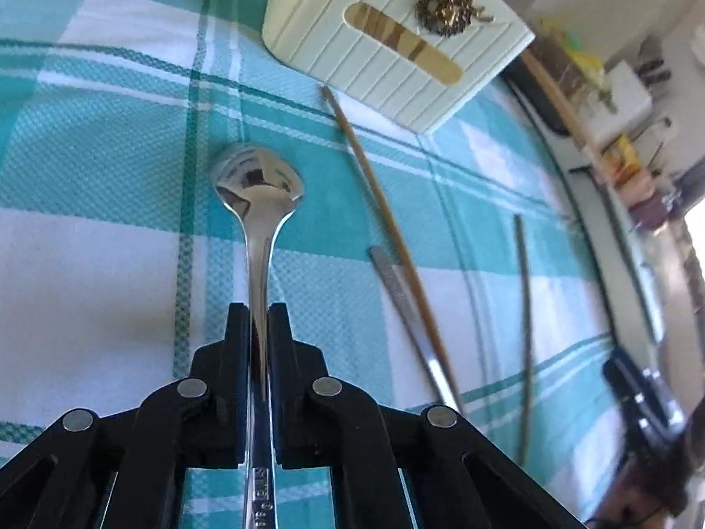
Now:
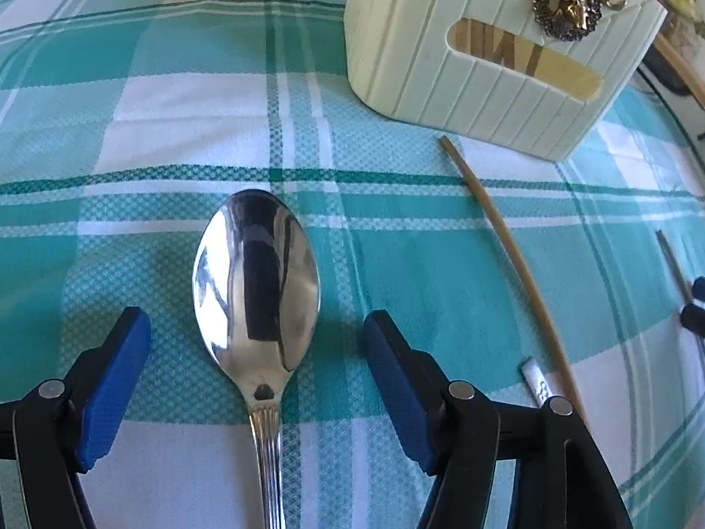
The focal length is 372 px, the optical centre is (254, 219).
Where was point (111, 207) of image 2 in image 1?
[69, 66]
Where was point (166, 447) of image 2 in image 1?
[83, 238]
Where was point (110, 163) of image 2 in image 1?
[72, 38]
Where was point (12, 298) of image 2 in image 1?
out of view
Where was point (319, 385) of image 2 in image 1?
[210, 211]
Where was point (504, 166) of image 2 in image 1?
[372, 121]
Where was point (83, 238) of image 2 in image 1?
[41, 83]
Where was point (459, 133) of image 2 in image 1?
[339, 89]
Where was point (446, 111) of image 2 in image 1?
[332, 67]
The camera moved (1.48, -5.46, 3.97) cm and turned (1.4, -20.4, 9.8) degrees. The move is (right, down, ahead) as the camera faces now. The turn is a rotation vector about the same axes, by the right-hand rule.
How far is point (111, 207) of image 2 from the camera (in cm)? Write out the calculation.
Same point in image 1: (69, 66)
Lens distortion: too large to triangulate
Depth ≈ 14.3 cm
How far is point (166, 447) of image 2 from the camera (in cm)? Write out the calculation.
Same point in image 1: (83, 238)
Lens distortion: too large to triangulate
Depth ≈ 9.8 cm
